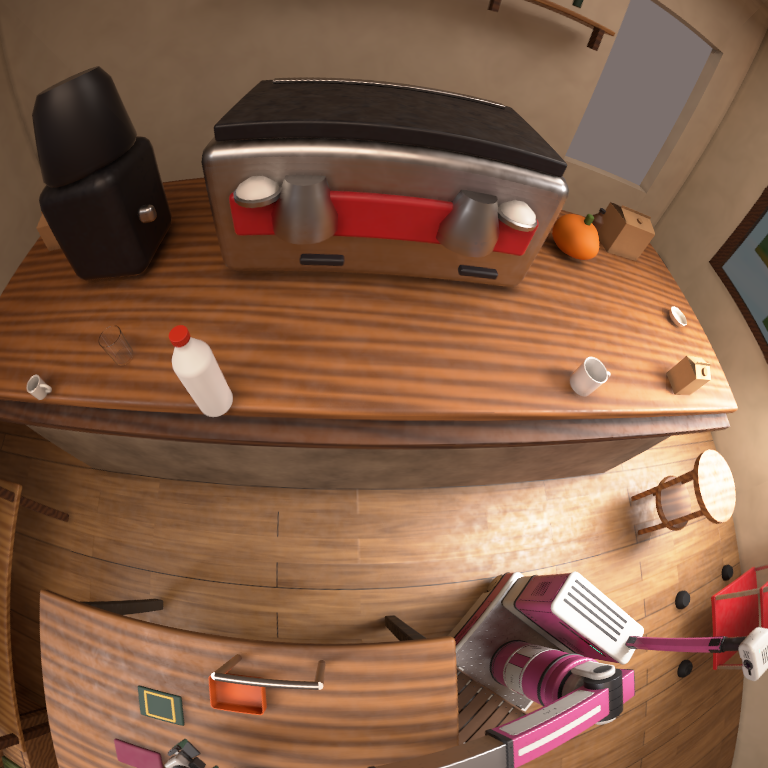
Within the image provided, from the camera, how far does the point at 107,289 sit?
3.142 feet

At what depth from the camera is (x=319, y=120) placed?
65.5cm

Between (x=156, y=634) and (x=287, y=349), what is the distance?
2.924 feet

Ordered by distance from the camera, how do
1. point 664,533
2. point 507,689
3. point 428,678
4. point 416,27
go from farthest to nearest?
point 664,533, point 416,27, point 507,689, point 428,678

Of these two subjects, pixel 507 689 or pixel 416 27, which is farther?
pixel 416 27

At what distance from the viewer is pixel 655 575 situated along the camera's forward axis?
1.67 meters

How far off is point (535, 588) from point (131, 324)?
1722mm

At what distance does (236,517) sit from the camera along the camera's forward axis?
1.63 m

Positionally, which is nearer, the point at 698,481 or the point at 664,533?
the point at 698,481

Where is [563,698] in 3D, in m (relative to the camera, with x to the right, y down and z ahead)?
(0.506, 0.887, 0.642)

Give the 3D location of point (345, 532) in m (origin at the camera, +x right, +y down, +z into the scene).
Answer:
(-0.192, 0.742, 1.681)

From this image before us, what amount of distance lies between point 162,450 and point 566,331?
1.58 metres

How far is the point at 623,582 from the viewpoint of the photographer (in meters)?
1.65

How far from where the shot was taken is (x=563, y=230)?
1241mm

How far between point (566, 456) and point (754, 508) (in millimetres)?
2352

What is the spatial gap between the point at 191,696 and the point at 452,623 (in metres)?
1.30

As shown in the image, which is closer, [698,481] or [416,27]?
[698,481]

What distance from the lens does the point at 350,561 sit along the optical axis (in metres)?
1.61

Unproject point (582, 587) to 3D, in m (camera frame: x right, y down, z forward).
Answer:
(0.714, 0.732, 1.007)

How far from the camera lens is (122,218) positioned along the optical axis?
0.78m

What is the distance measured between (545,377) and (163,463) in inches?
62.47

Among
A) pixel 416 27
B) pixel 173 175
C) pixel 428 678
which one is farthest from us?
pixel 173 175

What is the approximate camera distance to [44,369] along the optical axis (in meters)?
0.78
